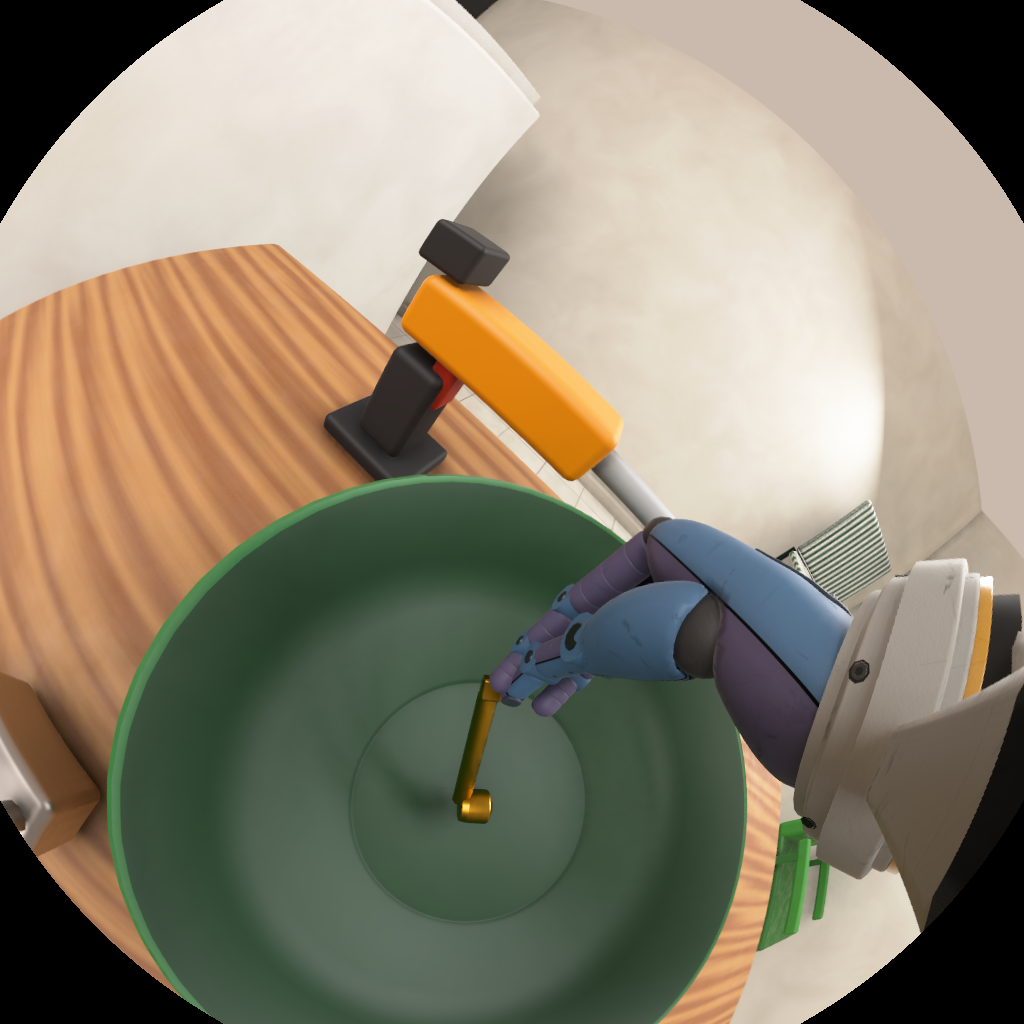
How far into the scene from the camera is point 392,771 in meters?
0.184

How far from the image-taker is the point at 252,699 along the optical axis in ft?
0.428

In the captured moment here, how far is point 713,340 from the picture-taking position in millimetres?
1516

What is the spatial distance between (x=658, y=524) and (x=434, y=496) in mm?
129

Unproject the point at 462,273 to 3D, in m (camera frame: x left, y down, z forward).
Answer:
(0.035, -0.166, 0.207)

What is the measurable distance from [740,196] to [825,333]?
2.791ft

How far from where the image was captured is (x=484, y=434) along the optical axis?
471 millimetres

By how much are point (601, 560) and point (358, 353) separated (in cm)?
38.8

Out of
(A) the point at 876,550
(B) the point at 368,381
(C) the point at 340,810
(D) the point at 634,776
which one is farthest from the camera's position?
(A) the point at 876,550

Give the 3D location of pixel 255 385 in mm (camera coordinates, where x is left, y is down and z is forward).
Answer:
(262, -129, 279)

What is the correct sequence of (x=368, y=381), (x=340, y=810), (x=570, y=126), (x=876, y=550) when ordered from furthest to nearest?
(x=876, y=550) > (x=570, y=126) > (x=368, y=381) > (x=340, y=810)

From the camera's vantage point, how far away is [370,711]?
0.196 m

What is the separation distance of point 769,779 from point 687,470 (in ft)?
5.844

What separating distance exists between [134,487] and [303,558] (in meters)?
0.196

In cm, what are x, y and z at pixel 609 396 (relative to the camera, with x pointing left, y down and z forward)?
(-56.2, -66.6, 191.8)

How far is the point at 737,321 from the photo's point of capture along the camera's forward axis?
1405 millimetres

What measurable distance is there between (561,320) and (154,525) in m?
2.024

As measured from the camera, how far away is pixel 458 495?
0.217m

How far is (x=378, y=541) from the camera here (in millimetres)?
193

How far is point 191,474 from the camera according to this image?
0.201 metres

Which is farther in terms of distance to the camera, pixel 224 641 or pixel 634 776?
pixel 634 776

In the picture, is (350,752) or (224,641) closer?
(224,641)
